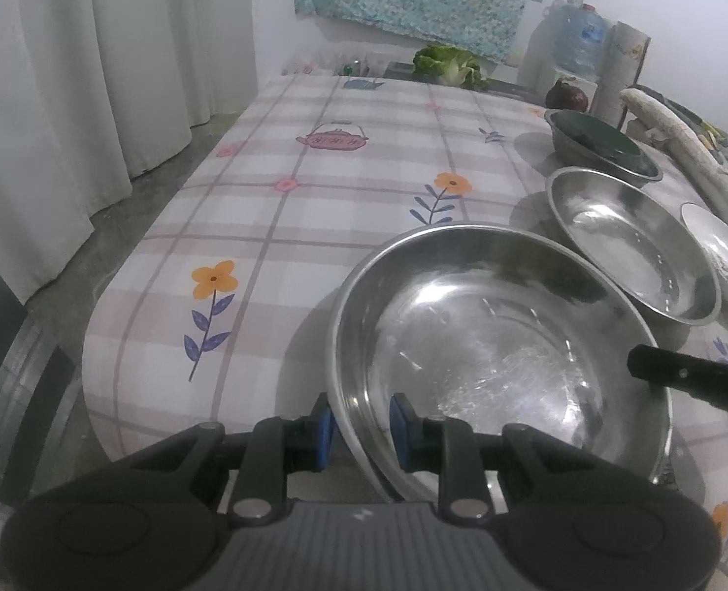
Query: Is the point at (x=153, y=206) nearer to the point the photo was taken from than the point at (x=503, y=138)? (Y/N)
Result: N.
Query: Is the point at (x=552, y=463) nearer to the point the photo was taken from than the point at (x=480, y=401)? (Y/N)
Result: Y.
Query: Is the point at (x=541, y=570) nearer to the point the photo was taken from than the point at (x=509, y=373)? (Y/N)
Result: Y.
